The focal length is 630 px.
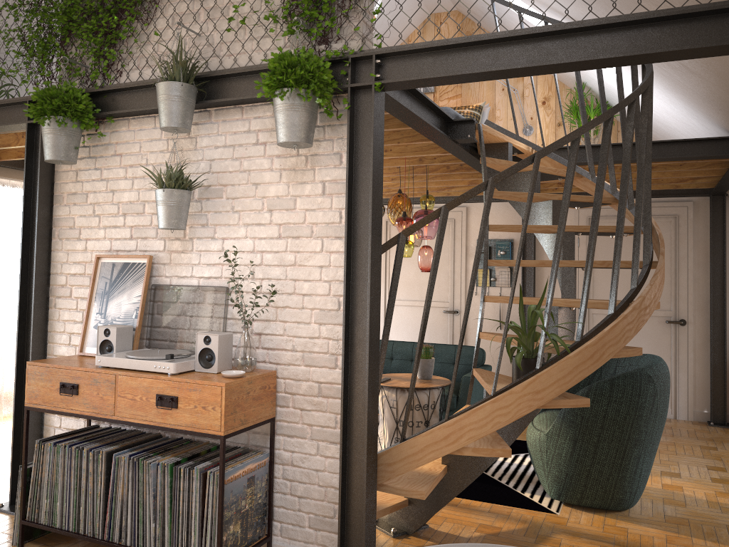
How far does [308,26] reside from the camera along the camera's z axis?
124 inches

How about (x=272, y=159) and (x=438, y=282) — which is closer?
(x=272, y=159)

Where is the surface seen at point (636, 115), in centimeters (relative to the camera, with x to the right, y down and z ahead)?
(175, -84, 405)

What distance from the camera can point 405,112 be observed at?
348cm

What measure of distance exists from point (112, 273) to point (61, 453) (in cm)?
99

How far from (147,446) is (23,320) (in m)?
1.33

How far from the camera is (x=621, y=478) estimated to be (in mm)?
3872

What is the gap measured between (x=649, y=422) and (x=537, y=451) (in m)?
0.72

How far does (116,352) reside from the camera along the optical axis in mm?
3303

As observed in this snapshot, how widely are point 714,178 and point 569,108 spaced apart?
1912mm

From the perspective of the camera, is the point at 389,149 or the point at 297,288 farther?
the point at 389,149

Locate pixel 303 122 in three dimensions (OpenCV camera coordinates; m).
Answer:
(-0.29, -0.58, 2.96)

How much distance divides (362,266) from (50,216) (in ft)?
7.10

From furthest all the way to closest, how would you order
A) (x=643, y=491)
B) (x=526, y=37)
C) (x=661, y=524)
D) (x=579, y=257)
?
(x=579, y=257) → (x=643, y=491) → (x=661, y=524) → (x=526, y=37)

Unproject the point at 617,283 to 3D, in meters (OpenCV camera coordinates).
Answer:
(1.28, 0.18, 3.19)

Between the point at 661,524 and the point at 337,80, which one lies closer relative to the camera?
the point at 337,80

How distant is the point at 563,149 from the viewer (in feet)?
16.5

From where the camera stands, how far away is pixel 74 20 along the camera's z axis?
12.3ft

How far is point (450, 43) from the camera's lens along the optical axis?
282cm

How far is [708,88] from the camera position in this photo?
4.03 meters

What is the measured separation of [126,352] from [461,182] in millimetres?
3989

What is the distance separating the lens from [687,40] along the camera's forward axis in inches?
97.7

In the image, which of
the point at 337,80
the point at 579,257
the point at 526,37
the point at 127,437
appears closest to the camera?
the point at 526,37
